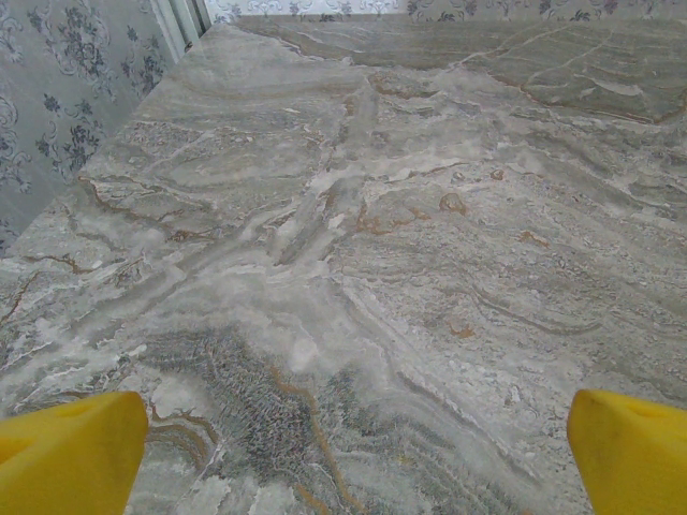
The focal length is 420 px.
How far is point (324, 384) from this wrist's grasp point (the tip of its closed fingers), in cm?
7.3

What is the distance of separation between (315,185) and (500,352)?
133 mm

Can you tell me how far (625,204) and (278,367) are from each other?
0.184 m

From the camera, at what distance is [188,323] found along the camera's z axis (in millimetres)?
187

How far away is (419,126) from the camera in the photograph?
0.264 m

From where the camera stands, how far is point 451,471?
0.460 ft

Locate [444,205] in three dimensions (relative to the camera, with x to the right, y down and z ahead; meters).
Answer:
(0.050, -0.027, 0.219)

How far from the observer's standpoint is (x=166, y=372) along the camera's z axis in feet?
0.566

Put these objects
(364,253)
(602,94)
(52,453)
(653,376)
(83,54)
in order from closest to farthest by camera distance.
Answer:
(52,453) < (653,376) < (364,253) < (602,94) < (83,54)

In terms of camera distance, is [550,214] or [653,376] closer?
[653,376]

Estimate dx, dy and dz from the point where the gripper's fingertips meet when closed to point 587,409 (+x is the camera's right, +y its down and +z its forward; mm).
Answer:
(48, -4, -6)

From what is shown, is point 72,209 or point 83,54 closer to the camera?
point 72,209

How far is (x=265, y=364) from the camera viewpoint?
0.561 ft

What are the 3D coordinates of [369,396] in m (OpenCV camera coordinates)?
(0.008, 0.052, 0.159)

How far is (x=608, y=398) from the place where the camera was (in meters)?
0.083

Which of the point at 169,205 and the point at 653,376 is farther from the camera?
the point at 169,205

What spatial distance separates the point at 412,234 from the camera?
208mm

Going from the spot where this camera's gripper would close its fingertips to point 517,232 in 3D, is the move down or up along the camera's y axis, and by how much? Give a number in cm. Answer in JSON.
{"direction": "up", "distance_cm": 4.8}

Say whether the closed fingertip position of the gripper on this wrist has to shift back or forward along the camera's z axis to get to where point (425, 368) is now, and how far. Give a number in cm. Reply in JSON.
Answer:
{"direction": "forward", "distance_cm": 7.1}

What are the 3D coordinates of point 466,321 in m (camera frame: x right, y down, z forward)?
(0.049, 0.026, 0.175)

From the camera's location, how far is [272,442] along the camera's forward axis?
0.151m

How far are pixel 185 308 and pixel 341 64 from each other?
0.748 feet

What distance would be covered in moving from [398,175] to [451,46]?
0.520 feet

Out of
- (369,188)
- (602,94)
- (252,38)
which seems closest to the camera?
(369,188)

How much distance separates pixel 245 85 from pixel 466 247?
0.719 ft

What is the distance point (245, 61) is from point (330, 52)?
70 mm

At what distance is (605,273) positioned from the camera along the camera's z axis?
0.602ft
